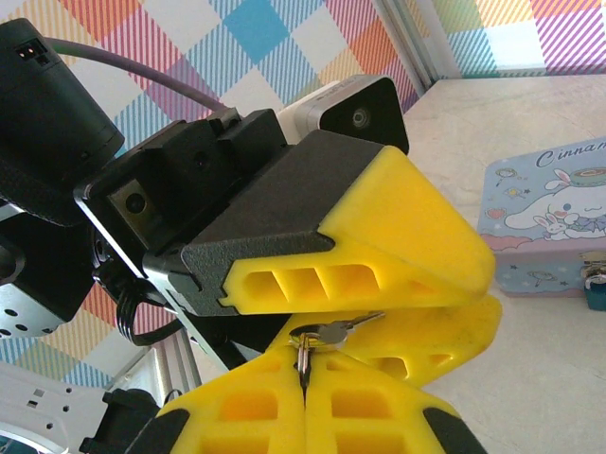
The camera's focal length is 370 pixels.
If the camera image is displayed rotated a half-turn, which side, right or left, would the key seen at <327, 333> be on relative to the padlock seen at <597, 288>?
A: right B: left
A
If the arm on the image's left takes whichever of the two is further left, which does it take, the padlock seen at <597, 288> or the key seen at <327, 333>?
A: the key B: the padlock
A
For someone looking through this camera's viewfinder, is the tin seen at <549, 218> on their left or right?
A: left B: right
B
